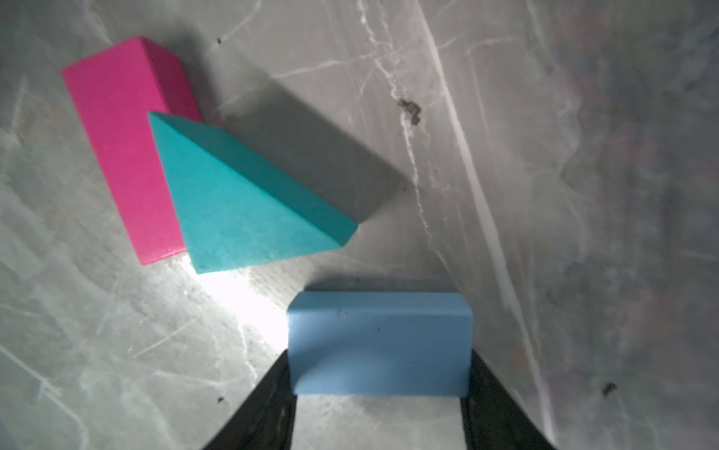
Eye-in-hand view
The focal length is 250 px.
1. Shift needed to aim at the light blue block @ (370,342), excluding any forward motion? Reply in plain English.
For a straight-on approach to the light blue block @ (370,342), shift the end effector 0.003 metres to the left and 0.021 metres up.
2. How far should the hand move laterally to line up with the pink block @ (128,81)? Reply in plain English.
Lining my fingers up with the pink block @ (128,81) takes a sideways move of 0.075 metres to the left.
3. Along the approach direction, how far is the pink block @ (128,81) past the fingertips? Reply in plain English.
Depth-wise, along the approach, the pink block @ (128,81) lies in front of the fingers by 0.021 metres.
